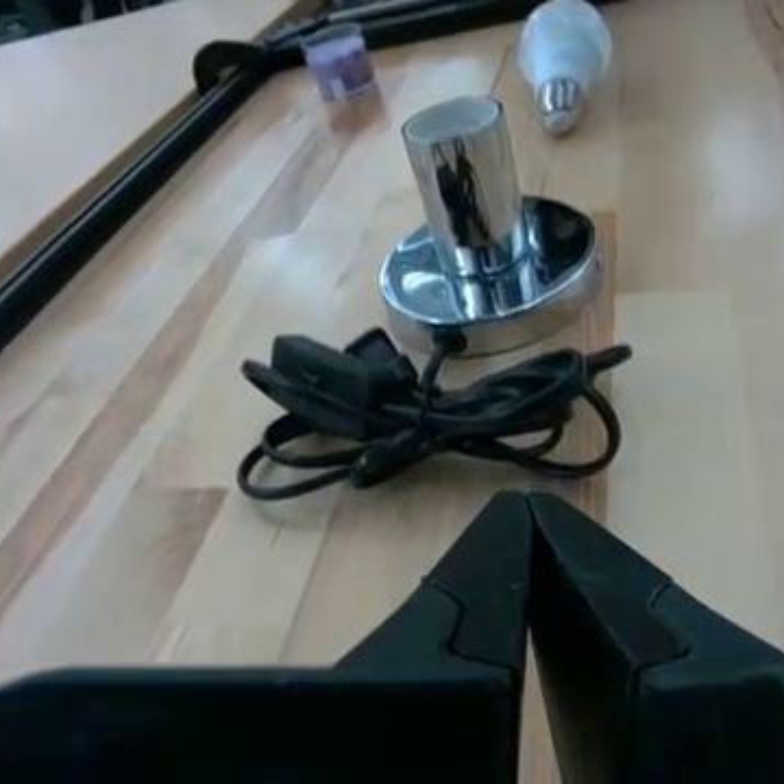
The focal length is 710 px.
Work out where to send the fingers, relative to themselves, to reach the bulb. 5.0 centimeters right, 11.0 centimeters up and 36.5 centimeters forward in the gripper frame.
